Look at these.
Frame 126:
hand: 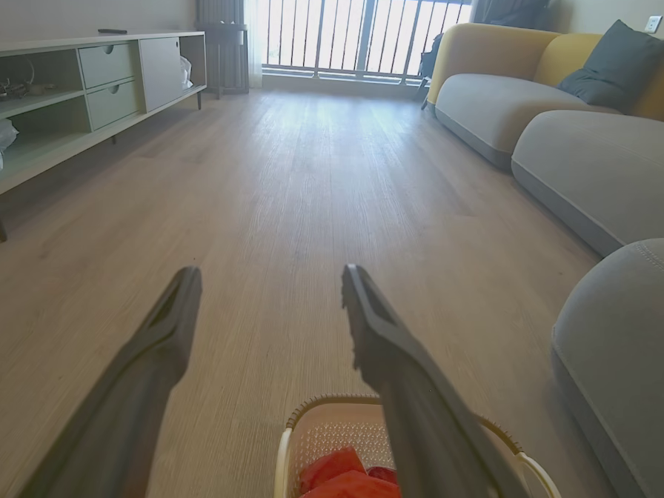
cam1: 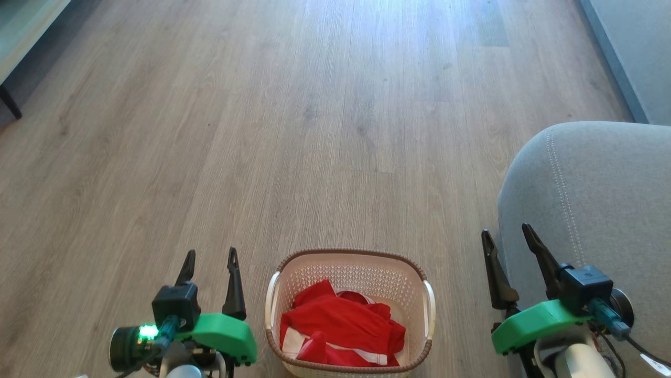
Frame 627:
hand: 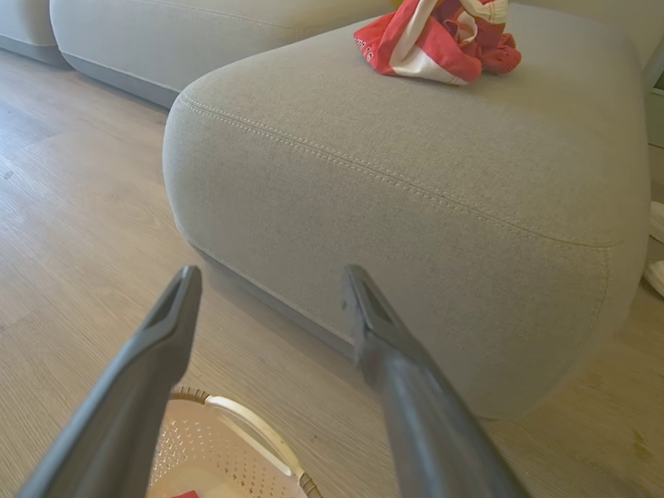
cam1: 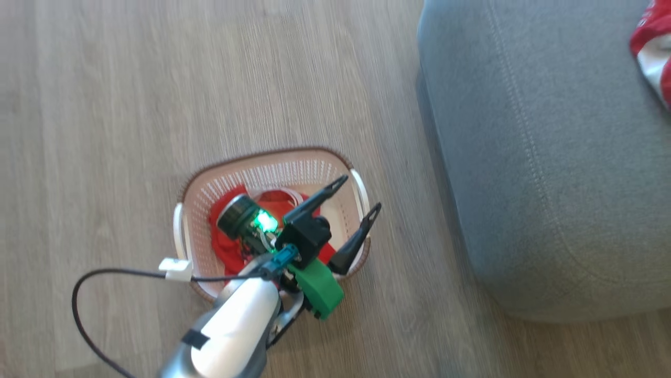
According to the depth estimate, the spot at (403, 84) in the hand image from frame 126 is 3.27 m from the camera.
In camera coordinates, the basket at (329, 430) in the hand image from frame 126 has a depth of 0.51 m.
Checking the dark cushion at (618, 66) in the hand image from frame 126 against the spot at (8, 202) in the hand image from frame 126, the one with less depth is the spot at (8, 202) in the hand image from frame 126.
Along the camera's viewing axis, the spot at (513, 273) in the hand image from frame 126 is 1.10 m out.
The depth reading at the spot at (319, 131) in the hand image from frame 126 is 2.15 m.
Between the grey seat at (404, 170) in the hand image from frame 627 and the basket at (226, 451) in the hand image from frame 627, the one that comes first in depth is the grey seat.
